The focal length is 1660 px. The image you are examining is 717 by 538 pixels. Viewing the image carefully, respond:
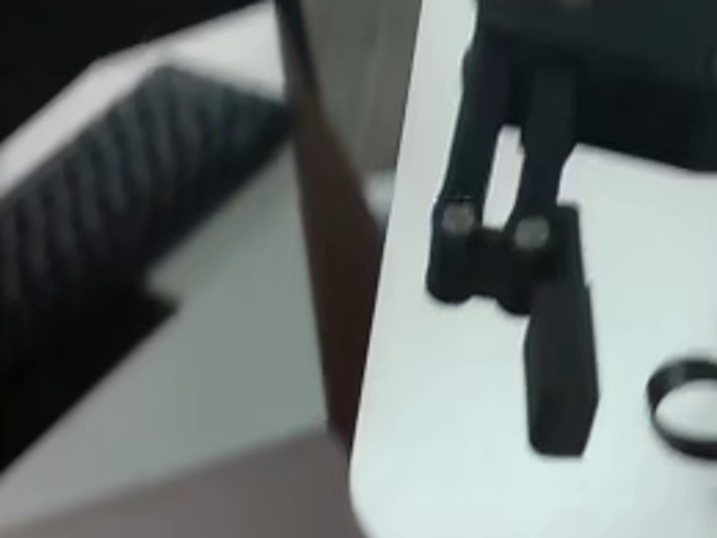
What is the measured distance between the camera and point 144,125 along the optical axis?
2.974 ft

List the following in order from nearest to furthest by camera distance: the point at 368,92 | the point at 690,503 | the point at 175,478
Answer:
the point at 690,503
the point at 175,478
the point at 368,92

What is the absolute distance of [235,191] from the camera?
884mm

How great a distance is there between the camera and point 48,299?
0.84 m

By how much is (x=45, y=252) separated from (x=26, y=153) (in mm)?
94

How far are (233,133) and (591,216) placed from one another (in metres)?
0.43

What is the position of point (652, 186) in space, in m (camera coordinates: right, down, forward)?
(0.086, -0.024, 0.485)

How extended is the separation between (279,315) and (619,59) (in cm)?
55.7

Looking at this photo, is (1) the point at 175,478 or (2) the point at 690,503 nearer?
(2) the point at 690,503

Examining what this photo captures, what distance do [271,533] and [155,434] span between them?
0.08 m

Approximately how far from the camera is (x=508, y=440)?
17.28 inches

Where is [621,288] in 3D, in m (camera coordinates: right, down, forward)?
(0.073, 0.005, 0.461)

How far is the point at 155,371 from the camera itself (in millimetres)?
809

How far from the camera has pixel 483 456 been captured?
0.44 meters

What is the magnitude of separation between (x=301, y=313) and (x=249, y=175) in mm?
118

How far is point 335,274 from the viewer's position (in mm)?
850

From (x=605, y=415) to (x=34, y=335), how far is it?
0.46 metres

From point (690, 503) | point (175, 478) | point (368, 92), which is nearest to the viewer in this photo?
point (690, 503)

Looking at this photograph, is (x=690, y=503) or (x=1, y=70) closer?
(x=690, y=503)

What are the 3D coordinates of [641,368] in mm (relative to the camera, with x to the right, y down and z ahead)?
(75, 26, 438)

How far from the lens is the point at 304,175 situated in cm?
87.9

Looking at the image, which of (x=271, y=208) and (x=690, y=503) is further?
(x=271, y=208)

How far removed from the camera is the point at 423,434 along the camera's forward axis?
45.3cm
